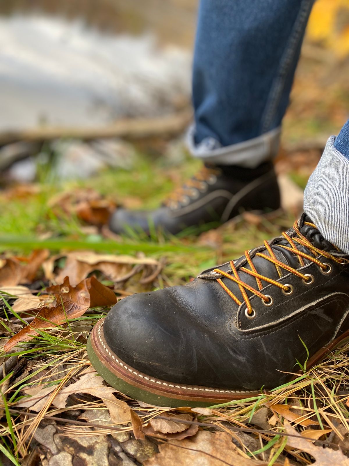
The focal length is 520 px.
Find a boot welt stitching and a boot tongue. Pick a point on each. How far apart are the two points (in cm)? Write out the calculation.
Boot welt stitching: at (164, 383), depth ≈ 46.4 cm
Boot tongue: at (279, 255), depth ≈ 51.4 cm
Difference across the image ≈ 16.0 cm
Depth difference = 51.4 − 46.4 = 5.0 cm
Distance = √(difference across the image² + depth difference²) = √(16.0² + 5.0²) = 16.8 cm
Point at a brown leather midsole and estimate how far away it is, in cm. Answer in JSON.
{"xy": [156, 382], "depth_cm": 46.4}
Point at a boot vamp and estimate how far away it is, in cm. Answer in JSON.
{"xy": [172, 331], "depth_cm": 47.2}
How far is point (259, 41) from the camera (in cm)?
67.8
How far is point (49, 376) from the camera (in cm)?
48.4
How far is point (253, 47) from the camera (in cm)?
68.5
